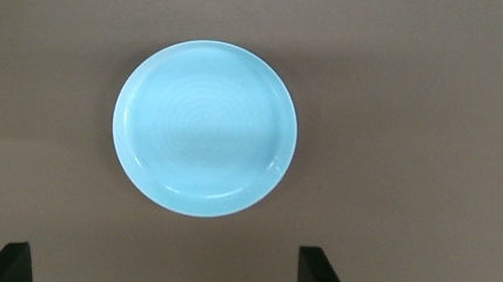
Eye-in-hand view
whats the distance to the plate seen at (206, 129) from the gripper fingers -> About 30.6 cm.
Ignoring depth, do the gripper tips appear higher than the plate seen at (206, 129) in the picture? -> No.
